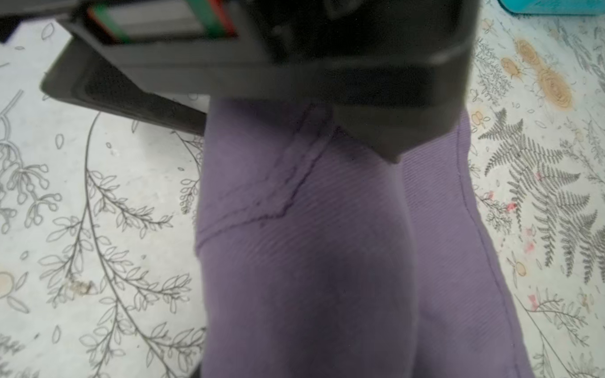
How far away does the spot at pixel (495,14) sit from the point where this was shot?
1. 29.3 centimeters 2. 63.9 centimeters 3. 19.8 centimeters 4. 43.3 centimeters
1
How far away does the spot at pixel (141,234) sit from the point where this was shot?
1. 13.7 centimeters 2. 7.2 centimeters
1
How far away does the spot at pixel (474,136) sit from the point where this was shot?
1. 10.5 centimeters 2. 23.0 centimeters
2
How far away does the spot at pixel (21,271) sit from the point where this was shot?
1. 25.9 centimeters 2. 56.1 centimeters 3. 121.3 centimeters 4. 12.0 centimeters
4
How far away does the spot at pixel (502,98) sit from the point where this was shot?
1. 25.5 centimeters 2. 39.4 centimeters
1
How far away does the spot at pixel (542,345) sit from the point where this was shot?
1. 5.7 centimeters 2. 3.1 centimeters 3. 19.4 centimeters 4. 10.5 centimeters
3
